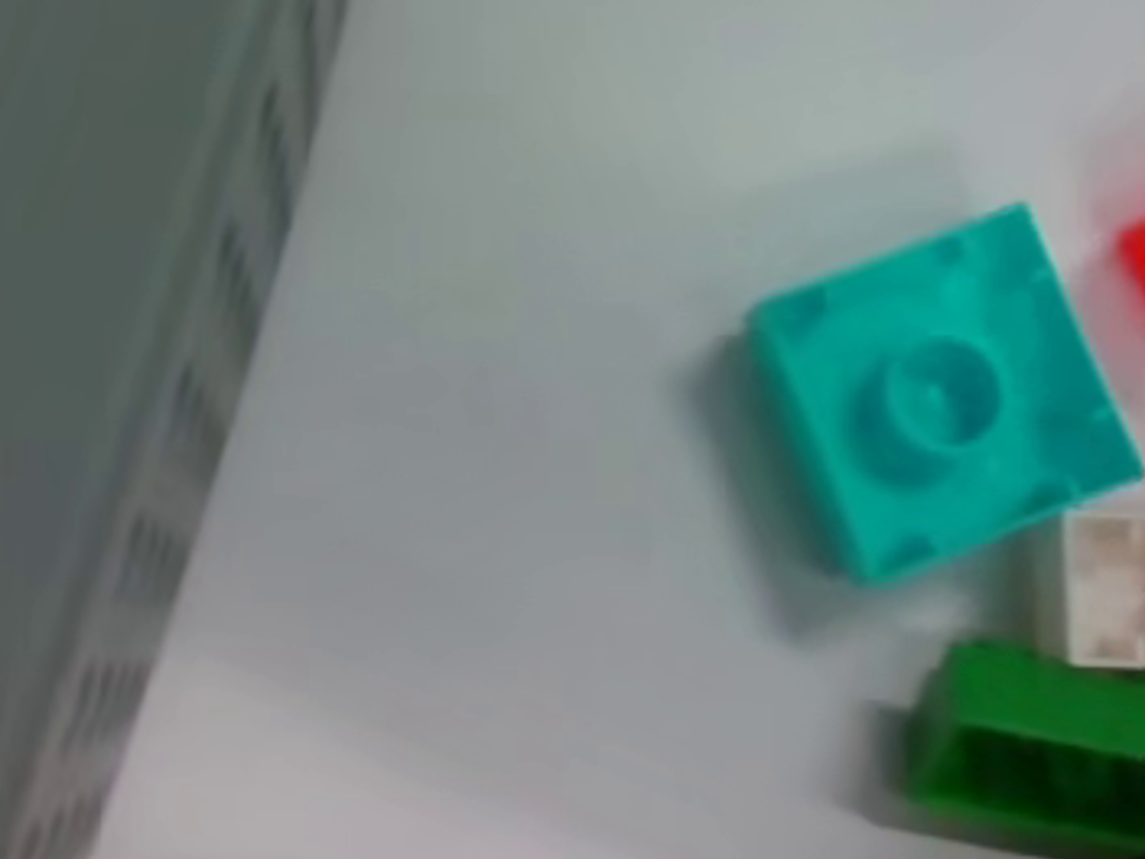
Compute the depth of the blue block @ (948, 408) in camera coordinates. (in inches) The blue block @ (948, 408) sits about 8.1 in away.
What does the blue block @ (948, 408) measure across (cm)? Approximately 3.2 cm.
